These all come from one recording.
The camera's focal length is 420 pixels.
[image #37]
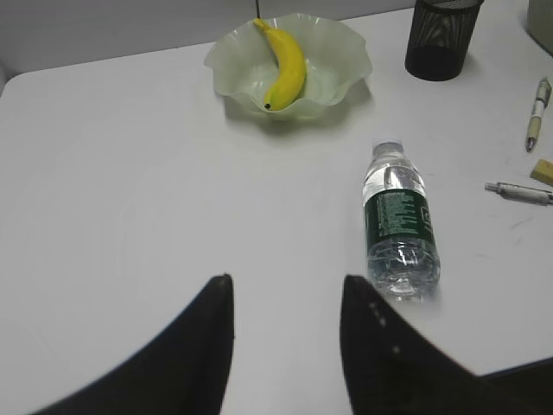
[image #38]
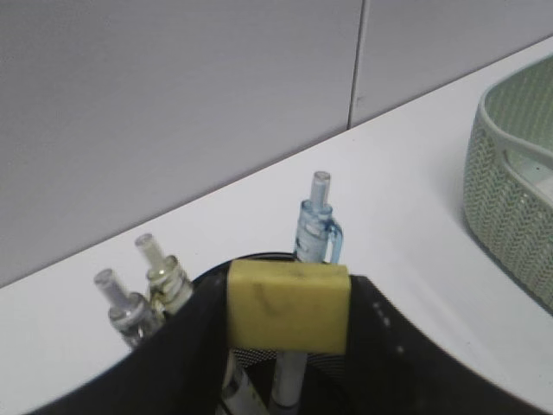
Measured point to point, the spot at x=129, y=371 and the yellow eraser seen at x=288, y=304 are 4.6 centimeters apart.
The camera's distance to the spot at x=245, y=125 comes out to 29.4 centimeters.
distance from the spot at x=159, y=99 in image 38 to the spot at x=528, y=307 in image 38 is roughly 24.0 centimeters
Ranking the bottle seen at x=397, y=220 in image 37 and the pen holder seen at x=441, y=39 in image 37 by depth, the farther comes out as the pen holder.
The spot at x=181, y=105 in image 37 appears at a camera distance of 58.4 centimeters.
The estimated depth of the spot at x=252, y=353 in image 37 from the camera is 35.4 centimeters.
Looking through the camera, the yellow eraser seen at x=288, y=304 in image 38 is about 10.9 centimeters away.
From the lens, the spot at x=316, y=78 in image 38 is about 30.3 centimeters away.
